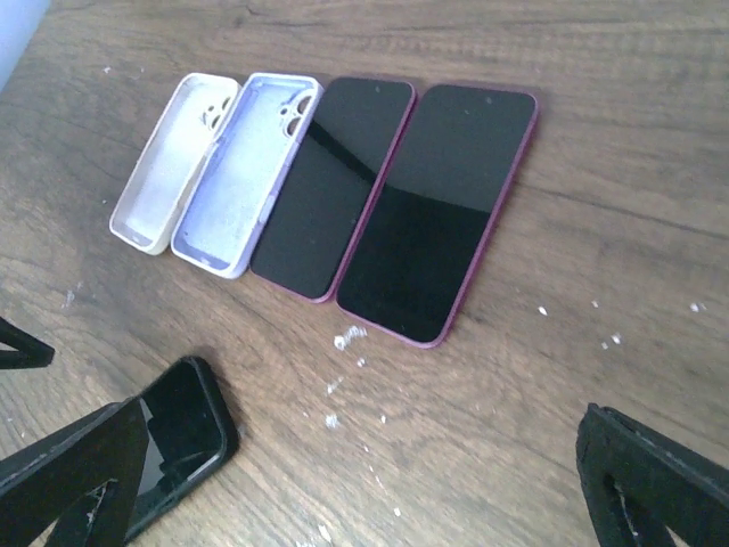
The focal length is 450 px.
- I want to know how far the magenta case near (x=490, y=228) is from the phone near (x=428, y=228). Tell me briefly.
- They're about 3.3 cm apart.
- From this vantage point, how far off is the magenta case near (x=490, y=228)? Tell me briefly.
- Maybe 22.7 cm.
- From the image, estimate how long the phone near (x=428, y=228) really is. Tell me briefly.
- Roughly 14.5 cm.
